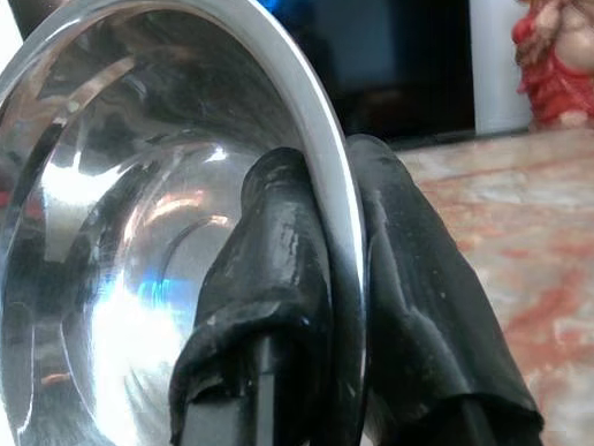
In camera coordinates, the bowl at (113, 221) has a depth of 15.0cm.
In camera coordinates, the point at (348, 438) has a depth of 6.7cm.
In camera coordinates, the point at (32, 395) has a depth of 14.5cm.
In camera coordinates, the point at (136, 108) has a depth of 13.6cm.
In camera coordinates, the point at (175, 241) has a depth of 14.1cm.
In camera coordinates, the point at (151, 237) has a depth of 14.6cm.
